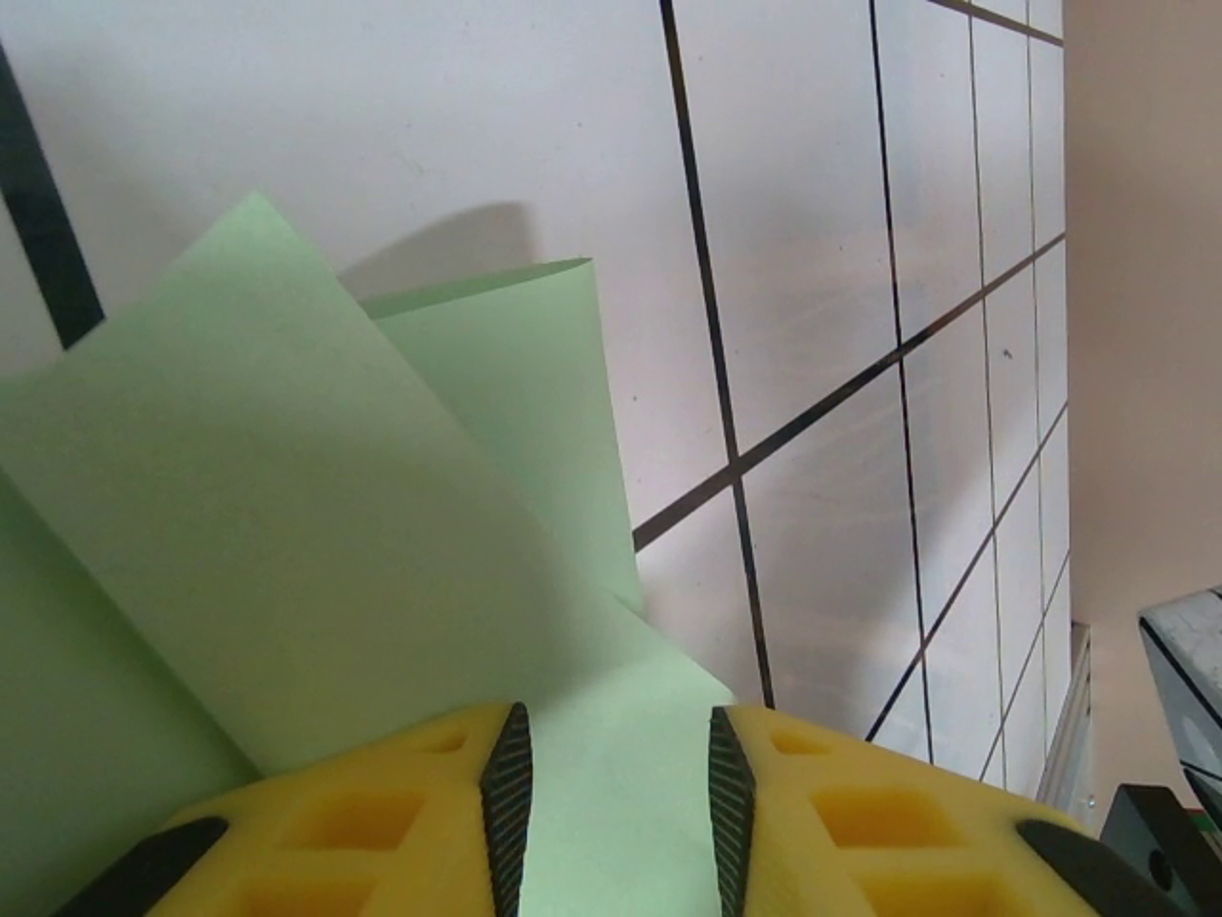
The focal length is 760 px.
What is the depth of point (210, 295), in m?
0.070
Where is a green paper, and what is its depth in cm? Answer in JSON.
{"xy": [107, 744], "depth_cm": 6.5}
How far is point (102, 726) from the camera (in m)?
0.065
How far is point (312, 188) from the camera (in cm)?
7.9
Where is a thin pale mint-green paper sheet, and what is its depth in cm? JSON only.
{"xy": [252, 472], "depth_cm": 7.3}
